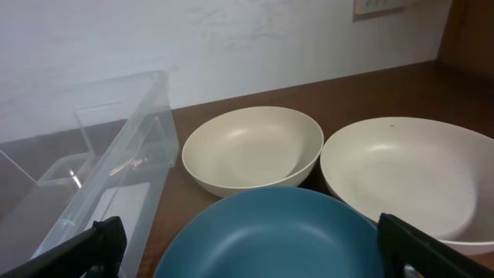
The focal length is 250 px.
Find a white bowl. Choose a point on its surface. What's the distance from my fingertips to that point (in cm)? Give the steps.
Where the fingertips would meet: at (244, 230), depth ≈ 9.5 cm
White bowl: at (252, 150), depth ≈ 42.3 cm
Ahead = object depth − fingertip depth = 42.3 − 9.5 = 32.8 cm
Right of the fingertips ≈ 1.4 cm
Down from the fingertips ≈ -1.4 cm
Straight-line distance = √(ahead² + right² + down²) = √(32.8² + 1.4² + (-1.4)²) = 32.9 cm
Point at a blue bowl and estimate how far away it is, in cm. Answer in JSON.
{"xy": [276, 232], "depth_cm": 27.3}
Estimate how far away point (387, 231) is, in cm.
8.5
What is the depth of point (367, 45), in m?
0.591
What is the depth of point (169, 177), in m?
0.393
